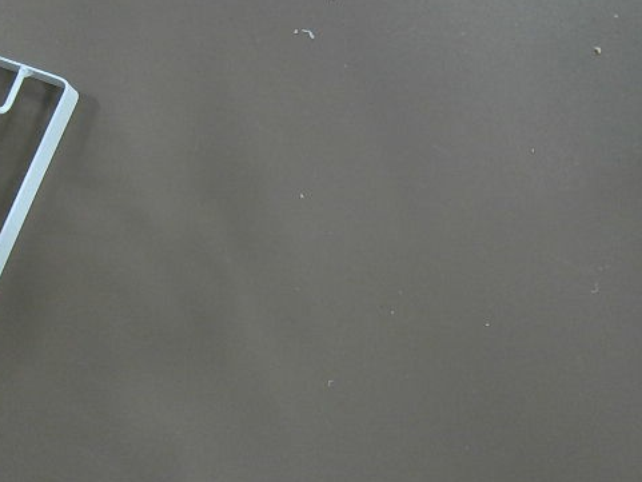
Pixel column 66, row 68 is less than 80 centimeters from camera, true?
A. Yes
B. No
=> A
Work out how far pixel column 158, row 350 is from the camera's viewpoint.
A. 31.4 centimeters
B. 55.5 centimeters
C. 17.8 centimeters
=> A
What's the distance from my viewpoint to pixel column 246, row 471?
A. 30.5 centimeters
B. 19.8 centimeters
C. 46.9 centimeters
D. 12.9 centimeters
=> A
Along the viewing direction, how far away is pixel column 541, row 429?
A. 30.8 centimeters
B. 13.3 centimeters
C. 8.7 centimeters
D. 20.2 centimeters
=> A
Measure pixel column 300, row 72 to pixel column 246, row 471, straight line.
A. 20.8 centimeters
B. 11.1 centimeters
=> A
camera to pixel column 170, row 278 distance pls
A. 7.1 centimeters
B. 3.3 centimeters
C. 15.0 centimeters
D. 32.0 centimeters
=> D
What is the distance between the camera and pixel column 300, row 72?
A. 20.9 centimeters
B. 33.8 centimeters
=> B
